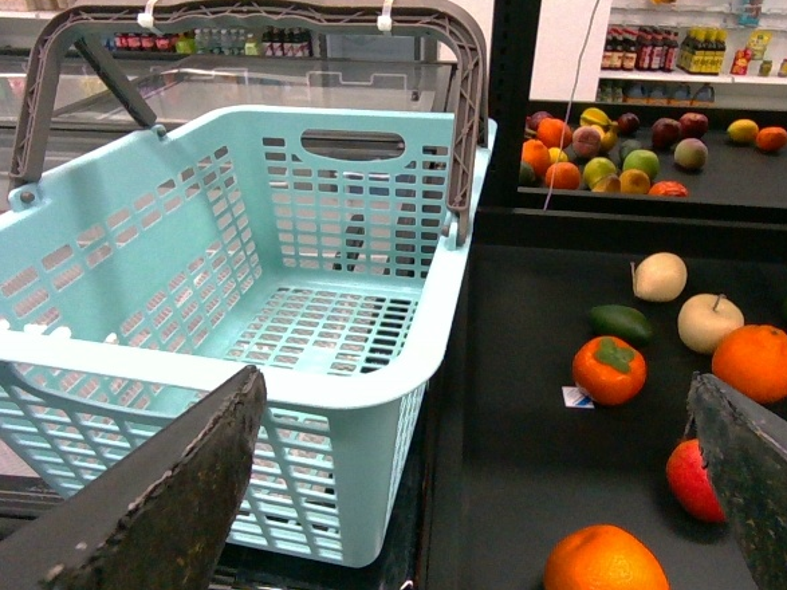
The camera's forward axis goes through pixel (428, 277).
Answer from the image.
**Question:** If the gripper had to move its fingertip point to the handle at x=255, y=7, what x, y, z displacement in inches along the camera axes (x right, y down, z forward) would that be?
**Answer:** (-3.9, -6.3, 6.8)

